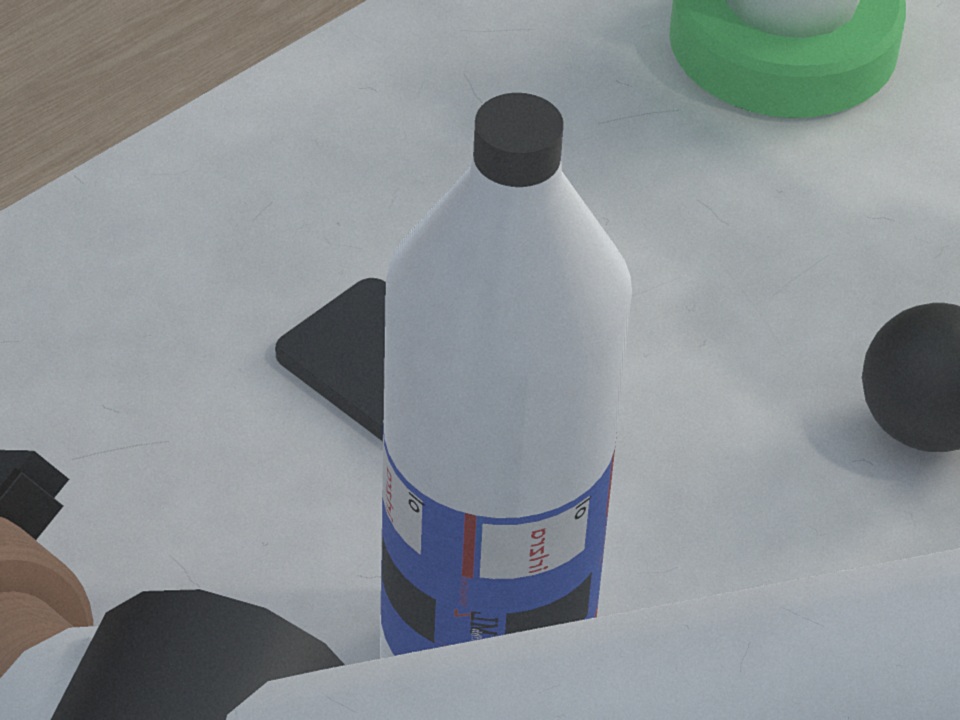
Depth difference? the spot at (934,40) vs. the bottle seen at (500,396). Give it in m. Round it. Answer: 0.5 m
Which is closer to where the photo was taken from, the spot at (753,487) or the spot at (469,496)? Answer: The spot at (469,496)
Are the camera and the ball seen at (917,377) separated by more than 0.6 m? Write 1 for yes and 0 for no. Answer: 1
